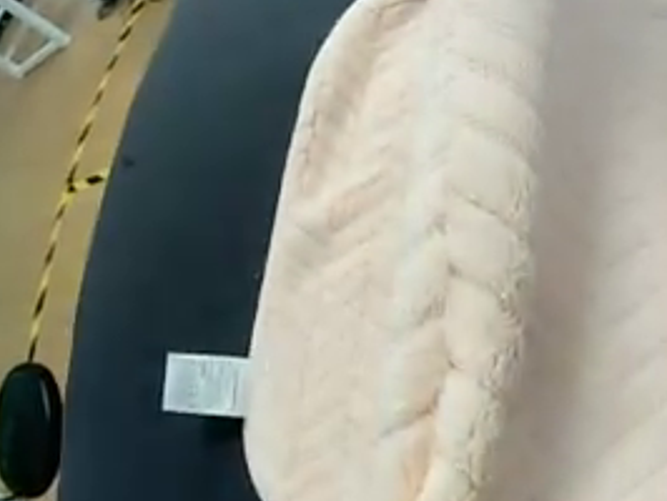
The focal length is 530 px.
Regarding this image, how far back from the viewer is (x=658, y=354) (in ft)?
0.473

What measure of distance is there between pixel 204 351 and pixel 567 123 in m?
0.214

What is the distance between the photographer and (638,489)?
128 millimetres

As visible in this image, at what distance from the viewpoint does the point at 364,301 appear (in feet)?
0.796

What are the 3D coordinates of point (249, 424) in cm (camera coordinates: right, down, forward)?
(-4.3, 8.5, 25.1)

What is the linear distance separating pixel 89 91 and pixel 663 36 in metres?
2.244

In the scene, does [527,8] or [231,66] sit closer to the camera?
[527,8]

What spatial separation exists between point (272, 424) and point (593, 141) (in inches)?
7.39

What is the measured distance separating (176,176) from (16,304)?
71.10 inches

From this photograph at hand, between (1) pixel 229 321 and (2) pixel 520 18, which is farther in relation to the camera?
(1) pixel 229 321

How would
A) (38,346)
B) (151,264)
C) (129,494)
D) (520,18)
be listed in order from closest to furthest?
1. (520,18)
2. (129,494)
3. (151,264)
4. (38,346)

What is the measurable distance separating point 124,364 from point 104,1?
2.571 m

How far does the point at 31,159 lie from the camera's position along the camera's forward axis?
207.8cm

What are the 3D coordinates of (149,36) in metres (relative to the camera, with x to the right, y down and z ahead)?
(-0.738, -0.878, 1.916)

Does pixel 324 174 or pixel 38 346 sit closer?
pixel 324 174

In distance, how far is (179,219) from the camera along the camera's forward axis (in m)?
0.331

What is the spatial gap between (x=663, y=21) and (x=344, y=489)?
0.246 metres

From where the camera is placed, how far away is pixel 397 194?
0.819ft

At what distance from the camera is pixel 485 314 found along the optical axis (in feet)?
0.431

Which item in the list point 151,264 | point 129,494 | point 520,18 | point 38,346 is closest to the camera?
point 520,18

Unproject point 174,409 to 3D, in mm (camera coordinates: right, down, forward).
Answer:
(-84, 79, 259)

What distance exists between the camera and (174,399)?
0.854 feet

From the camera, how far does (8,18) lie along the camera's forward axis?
313.7 centimetres
